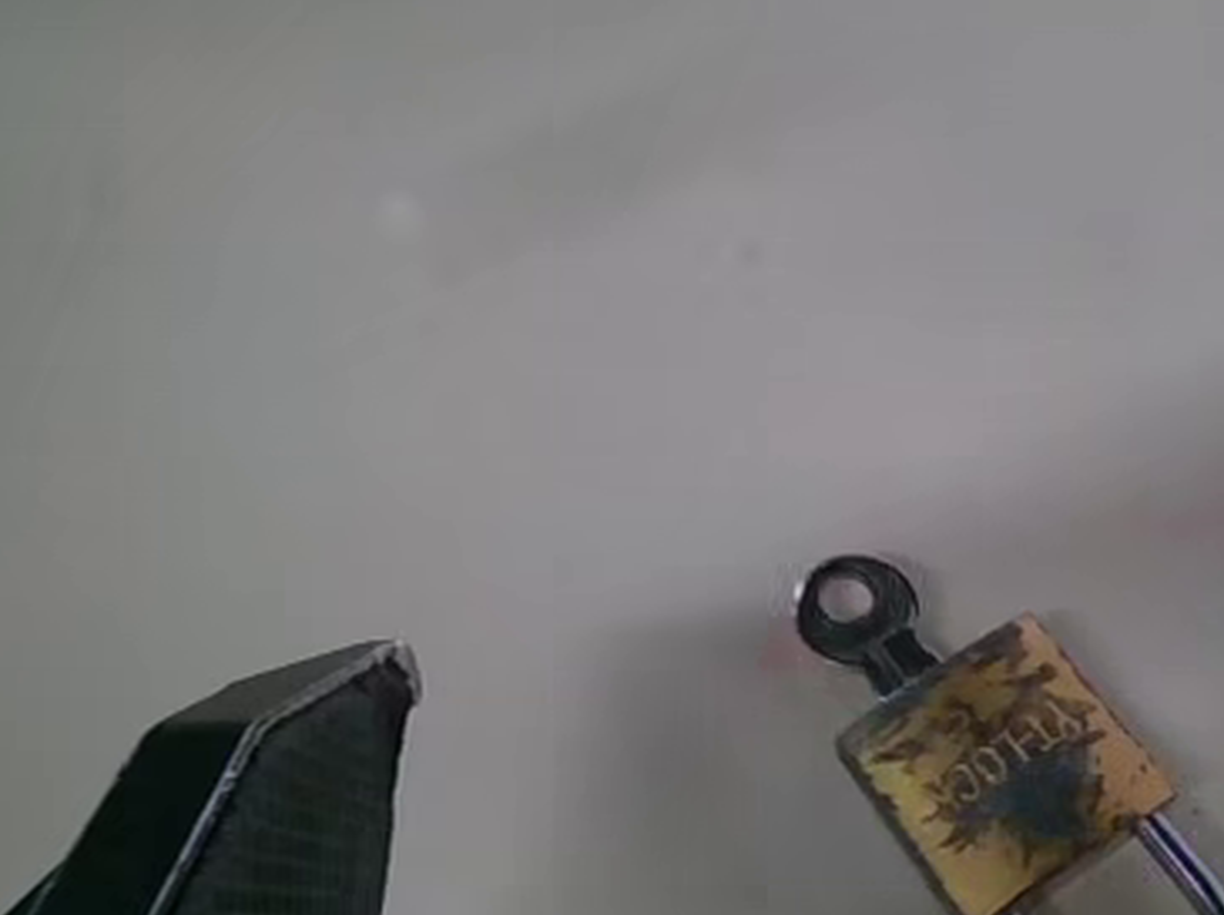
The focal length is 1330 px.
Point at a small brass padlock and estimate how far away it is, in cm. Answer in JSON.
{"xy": [994, 765], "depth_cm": 12.1}
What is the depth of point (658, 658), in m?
0.138
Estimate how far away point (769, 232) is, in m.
0.160
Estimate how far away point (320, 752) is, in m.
0.082
